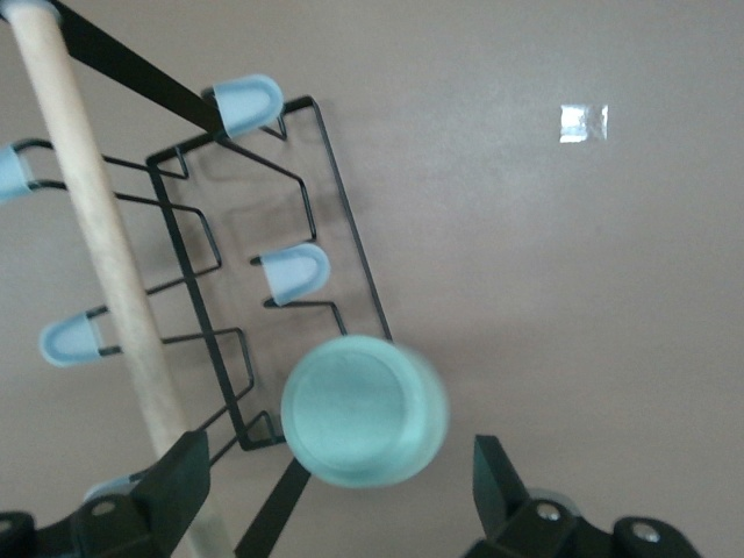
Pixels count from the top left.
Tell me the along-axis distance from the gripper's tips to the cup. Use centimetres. About 5.4 centimetres
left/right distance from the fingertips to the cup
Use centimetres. Right 0.6 centimetres
